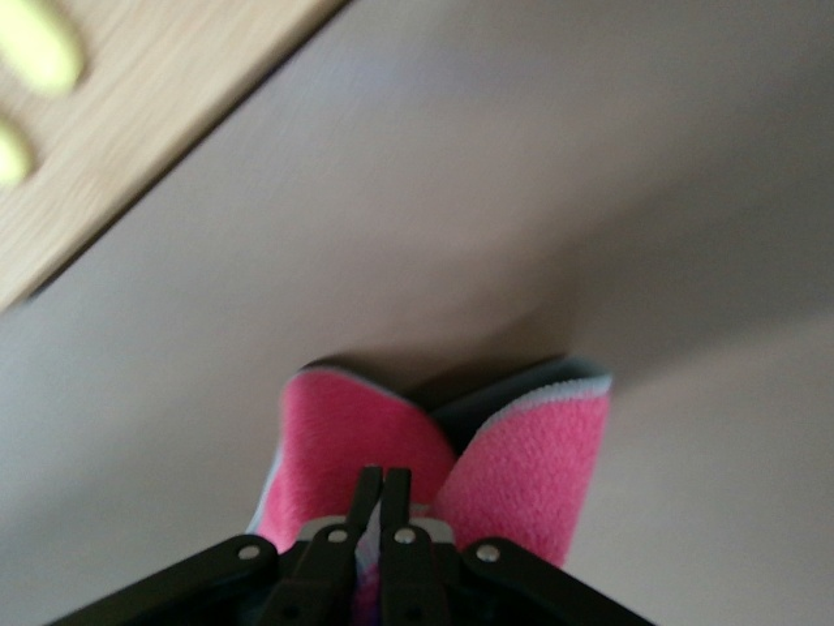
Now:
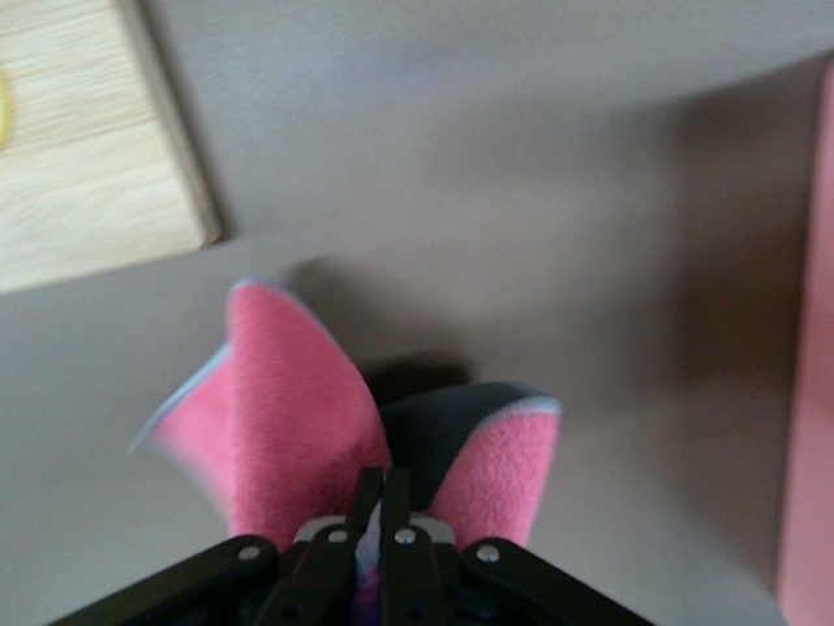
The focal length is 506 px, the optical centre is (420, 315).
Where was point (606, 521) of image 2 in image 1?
out of view
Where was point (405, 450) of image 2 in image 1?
moved
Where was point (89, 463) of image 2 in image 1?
[481, 282]
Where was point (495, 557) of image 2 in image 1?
on the gripper
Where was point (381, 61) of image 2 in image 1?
out of view
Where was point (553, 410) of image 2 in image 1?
moved
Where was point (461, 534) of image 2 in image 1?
moved
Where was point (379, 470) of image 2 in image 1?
on the gripper
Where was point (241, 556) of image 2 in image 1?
on the gripper
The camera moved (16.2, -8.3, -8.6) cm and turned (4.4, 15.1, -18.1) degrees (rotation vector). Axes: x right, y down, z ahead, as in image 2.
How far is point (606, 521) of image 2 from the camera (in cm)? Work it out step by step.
Same point in image 1: out of view, so can't triangulate
Depth ≈ 27.8 cm
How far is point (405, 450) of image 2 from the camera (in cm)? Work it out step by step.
Same point in image 1: it moved, so can't triangulate
Depth ≈ 21.8 cm
